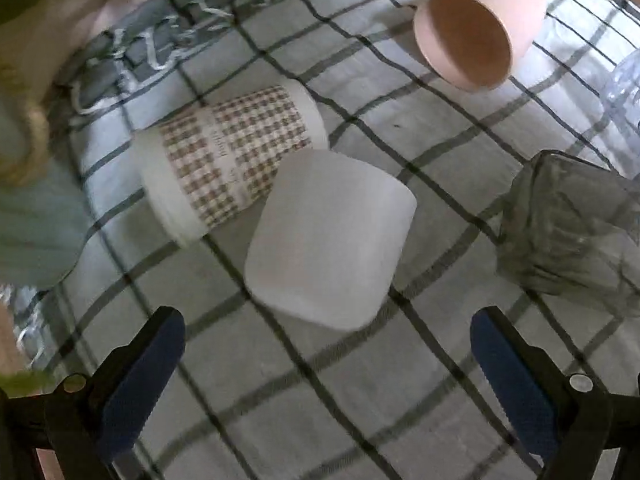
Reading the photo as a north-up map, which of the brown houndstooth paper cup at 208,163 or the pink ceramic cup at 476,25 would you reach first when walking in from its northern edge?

the pink ceramic cup

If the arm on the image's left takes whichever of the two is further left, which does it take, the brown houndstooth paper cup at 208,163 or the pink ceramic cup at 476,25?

the brown houndstooth paper cup

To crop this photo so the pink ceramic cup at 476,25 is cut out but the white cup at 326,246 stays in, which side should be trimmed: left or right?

right

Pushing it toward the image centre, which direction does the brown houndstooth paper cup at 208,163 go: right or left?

right

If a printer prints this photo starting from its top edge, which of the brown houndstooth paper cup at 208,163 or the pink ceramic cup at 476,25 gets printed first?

the pink ceramic cup

